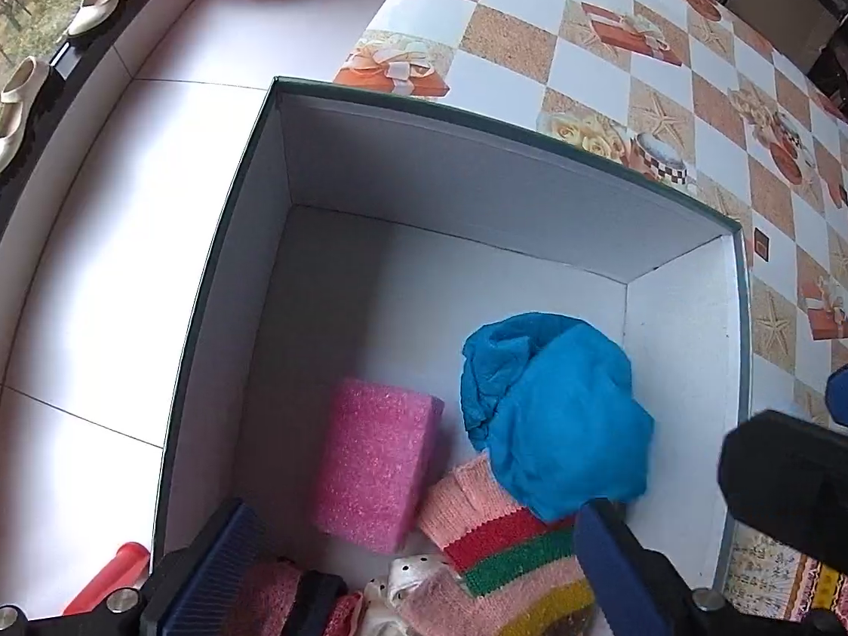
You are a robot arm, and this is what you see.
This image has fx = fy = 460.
[request] If the robot was trying to centre the white open box located at (683, 327), did its aim overshoot to the left?
[reply] yes
[request] If an outpainting tool extended the scene outward past the pink sponge block located at (377, 462), away from the striped knit sock located at (514, 591), which border would grow, left or right?
[reply] left
[request] Printed on a clear overhead transparency and flipped over, which side of the pink sponge block located at (377, 462) would the striped knit sock located at (514, 591) show up on, right or left?
[reply] left
[request] Which side of the frame should the arm head for if it wants to avoid the white open box located at (683, 327): right or left?
[reply] left
[request] Would the centre of the photo get closer to the blue cloth located at (558, 413) if the blue cloth located at (558, 413) were nudged slightly leftward?
[reply] yes
